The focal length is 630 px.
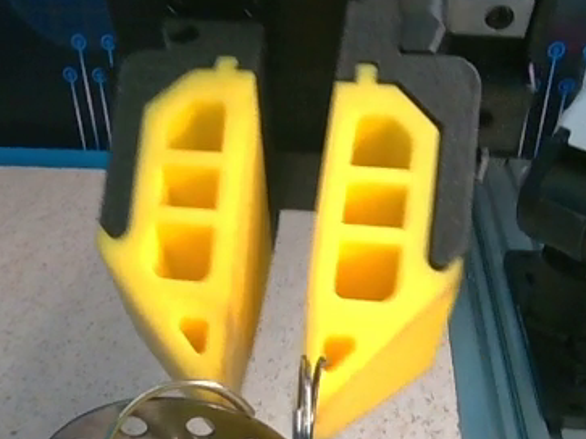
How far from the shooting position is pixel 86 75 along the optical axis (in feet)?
2.518

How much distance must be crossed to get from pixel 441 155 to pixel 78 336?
434 mm

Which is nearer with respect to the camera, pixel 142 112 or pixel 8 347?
pixel 142 112

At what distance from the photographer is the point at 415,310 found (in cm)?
10.0

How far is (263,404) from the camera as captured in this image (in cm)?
41.8

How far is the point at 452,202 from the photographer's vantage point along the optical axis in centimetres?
10.6

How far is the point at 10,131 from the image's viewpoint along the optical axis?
82.1cm

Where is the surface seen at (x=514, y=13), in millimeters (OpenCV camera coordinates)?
(47, -44, 137)

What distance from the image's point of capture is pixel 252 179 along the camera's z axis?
4.63 inches

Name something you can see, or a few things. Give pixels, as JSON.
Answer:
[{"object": "thin steel keyring", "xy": [302, 389]}]

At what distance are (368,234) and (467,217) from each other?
1.7cm

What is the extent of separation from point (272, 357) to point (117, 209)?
14.17 inches

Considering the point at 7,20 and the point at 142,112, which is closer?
the point at 142,112

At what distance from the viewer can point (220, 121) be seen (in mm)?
120

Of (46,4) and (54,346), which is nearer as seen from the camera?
(54,346)

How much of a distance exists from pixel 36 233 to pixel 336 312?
1.904 ft

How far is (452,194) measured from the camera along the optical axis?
10.6 cm

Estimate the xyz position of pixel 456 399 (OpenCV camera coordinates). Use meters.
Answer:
(0.110, 0.122, 0.417)
